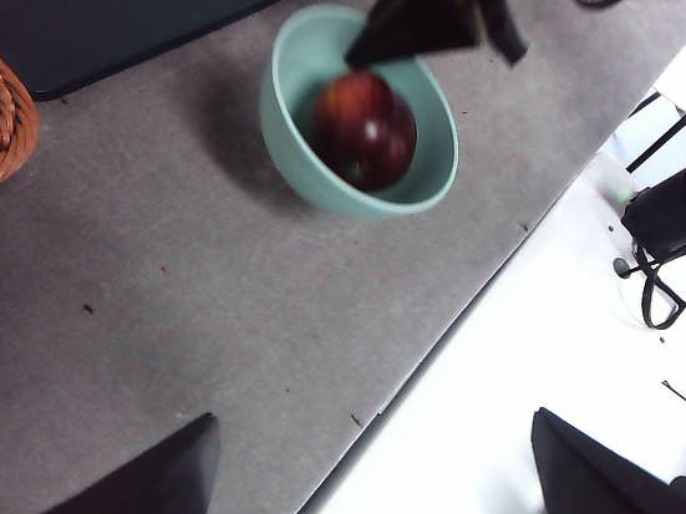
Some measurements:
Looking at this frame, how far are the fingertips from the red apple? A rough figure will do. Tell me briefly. Roughly 231 mm.
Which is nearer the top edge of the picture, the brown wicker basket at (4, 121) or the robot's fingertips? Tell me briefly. The brown wicker basket at (4, 121) is closer to the top edge than the robot's fingertips.
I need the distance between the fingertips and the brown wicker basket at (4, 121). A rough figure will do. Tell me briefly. About 222 mm from the brown wicker basket.
